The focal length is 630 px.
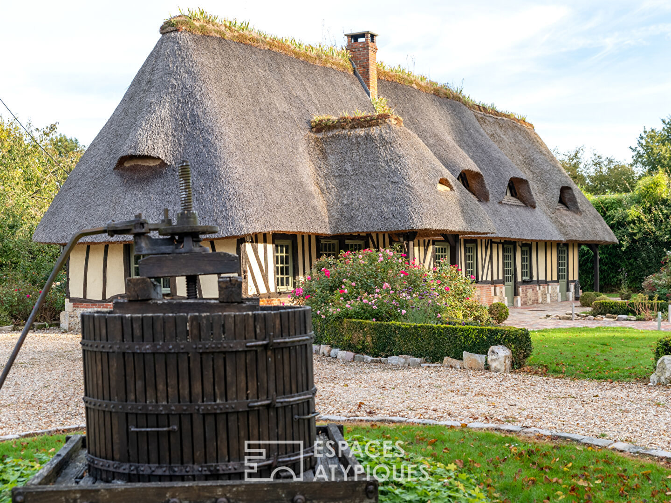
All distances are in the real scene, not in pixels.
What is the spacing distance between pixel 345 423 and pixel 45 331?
10.5 meters

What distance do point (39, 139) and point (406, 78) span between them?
2057 cm

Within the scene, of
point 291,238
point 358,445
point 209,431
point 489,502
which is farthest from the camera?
point 291,238

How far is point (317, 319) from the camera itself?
10798 mm

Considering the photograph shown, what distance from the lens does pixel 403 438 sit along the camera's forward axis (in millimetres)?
5444

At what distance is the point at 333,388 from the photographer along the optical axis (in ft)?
25.6

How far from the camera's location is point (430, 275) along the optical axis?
1188 cm

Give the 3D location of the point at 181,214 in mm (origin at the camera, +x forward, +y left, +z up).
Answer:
(3750, 914, 223)

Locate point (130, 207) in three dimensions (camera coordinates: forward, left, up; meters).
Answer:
(12.50, 4.05, 0.87)

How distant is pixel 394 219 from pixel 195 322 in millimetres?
10491

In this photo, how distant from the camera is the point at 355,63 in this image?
1867 centimetres

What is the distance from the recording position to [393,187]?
1389 cm

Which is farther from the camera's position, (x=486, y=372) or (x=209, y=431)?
(x=486, y=372)

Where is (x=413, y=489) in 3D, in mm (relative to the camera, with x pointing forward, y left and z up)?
(4058, -502, -1529)

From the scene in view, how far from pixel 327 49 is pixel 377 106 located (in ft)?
7.88

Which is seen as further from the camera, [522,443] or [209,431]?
[522,443]

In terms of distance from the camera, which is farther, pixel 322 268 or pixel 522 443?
pixel 322 268

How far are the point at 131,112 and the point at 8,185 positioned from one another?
42.0 ft

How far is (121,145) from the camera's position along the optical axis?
1385 cm

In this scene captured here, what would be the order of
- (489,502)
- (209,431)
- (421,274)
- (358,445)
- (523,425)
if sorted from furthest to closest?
1. (421,274)
2. (523,425)
3. (358,445)
4. (489,502)
5. (209,431)

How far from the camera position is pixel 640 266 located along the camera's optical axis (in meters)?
25.1

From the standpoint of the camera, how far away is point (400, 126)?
15.2 metres

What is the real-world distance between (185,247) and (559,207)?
2093 centimetres
